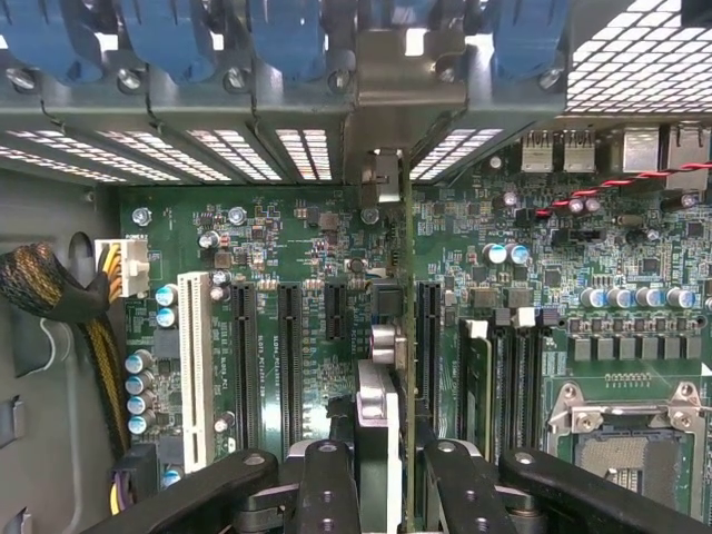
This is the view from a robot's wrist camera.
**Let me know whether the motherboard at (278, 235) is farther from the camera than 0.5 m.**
No.

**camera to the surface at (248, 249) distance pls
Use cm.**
I'd say 19 cm.

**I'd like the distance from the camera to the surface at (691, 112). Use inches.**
Somewhere near 6 in.

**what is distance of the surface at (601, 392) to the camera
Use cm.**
Approximately 20 cm.

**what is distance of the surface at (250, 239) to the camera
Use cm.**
It's about 19 cm away.

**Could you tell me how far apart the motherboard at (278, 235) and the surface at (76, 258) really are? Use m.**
approx 0.08 m

